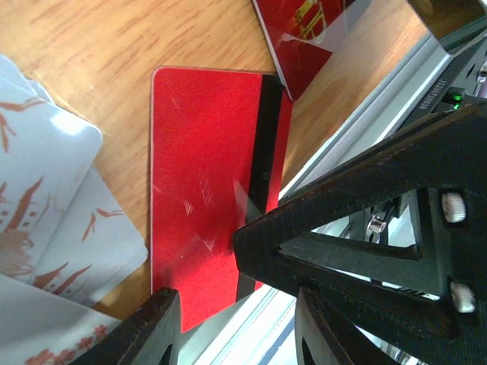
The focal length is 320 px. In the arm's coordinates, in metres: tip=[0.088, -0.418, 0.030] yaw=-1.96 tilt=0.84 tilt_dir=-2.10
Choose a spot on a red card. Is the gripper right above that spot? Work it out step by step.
Red card: pixel (221, 122)
Spot straight below the gripper: (197, 273)
Gap right in the image ≈ 0.013 m
Gap up in the image ≈ 0.050 m
Image right, in the arm's axes = (cos(yaw), sin(yaw)) = (cos(-1.96), sin(-1.96)) = (-0.379, -0.925)
Image up, in the arm's axes = (-sin(yaw), cos(yaw)) = (0.925, -0.379)
Move = gap right × image right + gap up × image up = 0.013 × (-0.379, -0.925) + 0.050 × (0.925, -0.379) = (0.041, -0.031) m
Target = tip + move = (0.088, -0.418) + (0.041, -0.031) = (0.129, -0.449) m
Length of the move = √(0.041² + (-0.031)²) = 0.051 m
Lined up (within 0.02 m)? 0.051 ≥ 0.02, so no
